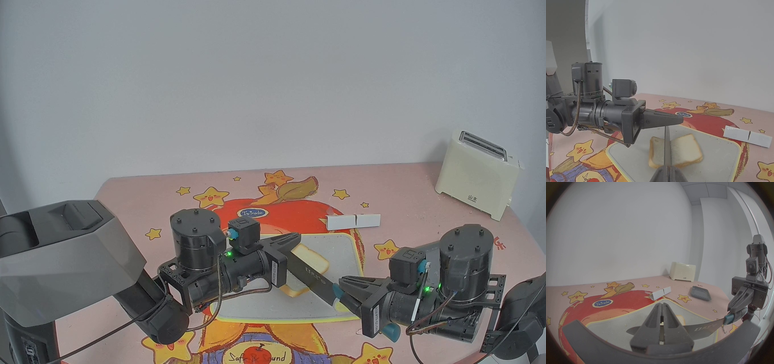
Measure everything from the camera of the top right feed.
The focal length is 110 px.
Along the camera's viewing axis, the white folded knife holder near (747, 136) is 17.3 cm out.
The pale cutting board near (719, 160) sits 14.5 cm from the camera.
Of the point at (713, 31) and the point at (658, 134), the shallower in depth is the point at (658, 134).
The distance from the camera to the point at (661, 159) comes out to 15.6 cm.
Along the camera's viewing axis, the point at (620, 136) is 26.6 cm out.
